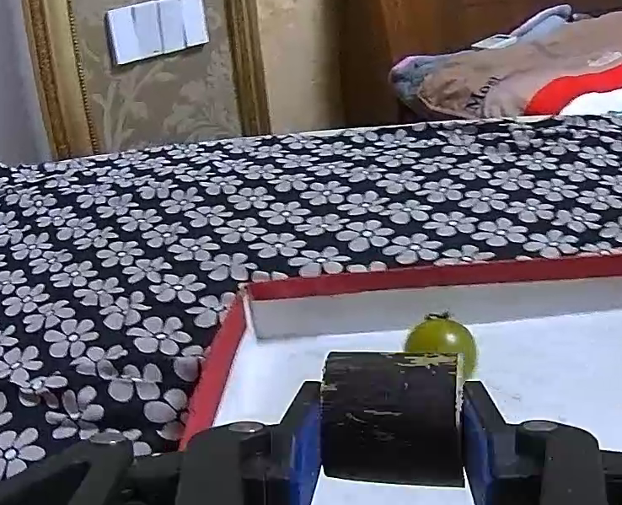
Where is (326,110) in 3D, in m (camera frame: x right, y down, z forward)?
(0.030, -0.298, 1.310)

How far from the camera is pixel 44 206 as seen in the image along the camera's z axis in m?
0.557

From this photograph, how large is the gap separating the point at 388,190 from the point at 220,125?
2.216 ft

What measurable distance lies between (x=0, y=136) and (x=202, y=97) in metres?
0.359

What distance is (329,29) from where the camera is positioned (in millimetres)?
1252

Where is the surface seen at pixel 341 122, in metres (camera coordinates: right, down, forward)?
(0.064, -0.282, 1.353)

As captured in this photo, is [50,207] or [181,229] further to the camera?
[50,207]

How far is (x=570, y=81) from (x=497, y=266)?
0.907 metres

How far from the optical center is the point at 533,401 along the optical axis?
27.3 centimetres

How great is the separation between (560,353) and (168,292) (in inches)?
9.49

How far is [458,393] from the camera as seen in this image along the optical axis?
136 millimetres

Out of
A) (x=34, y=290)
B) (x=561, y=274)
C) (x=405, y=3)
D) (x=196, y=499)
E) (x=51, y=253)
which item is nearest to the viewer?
(x=196, y=499)

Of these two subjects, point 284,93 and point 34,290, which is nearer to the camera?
point 34,290

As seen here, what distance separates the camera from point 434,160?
545 mm

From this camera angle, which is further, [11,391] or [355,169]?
[355,169]

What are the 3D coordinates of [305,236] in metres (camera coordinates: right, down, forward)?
(-0.004, -0.011, 0.452)

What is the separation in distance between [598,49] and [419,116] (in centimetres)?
52.2

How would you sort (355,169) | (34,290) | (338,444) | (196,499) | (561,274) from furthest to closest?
(355,169)
(34,290)
(561,274)
(338,444)
(196,499)

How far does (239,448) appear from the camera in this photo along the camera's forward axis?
0.099 metres

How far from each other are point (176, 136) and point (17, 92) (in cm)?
29.0

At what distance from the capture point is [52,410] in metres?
0.310

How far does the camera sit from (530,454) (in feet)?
0.326

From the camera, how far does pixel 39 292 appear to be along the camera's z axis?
0.425 meters
